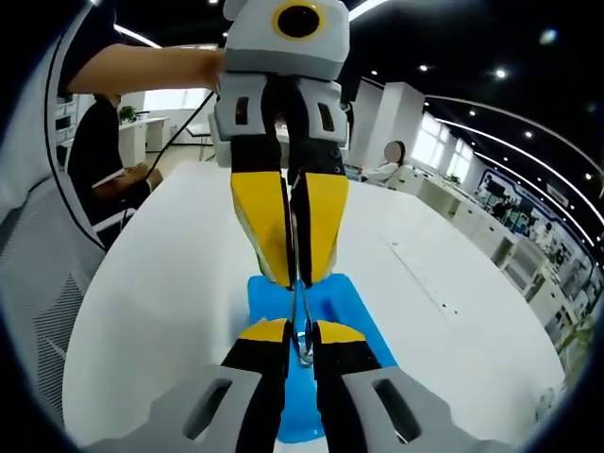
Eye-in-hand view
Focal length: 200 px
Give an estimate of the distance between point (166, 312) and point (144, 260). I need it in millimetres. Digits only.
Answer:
106
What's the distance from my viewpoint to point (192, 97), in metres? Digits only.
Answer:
3.019
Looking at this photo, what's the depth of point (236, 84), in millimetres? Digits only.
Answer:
90
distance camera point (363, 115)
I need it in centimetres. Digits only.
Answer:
379.2
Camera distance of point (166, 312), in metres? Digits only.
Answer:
0.177
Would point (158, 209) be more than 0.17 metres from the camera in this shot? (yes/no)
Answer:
yes
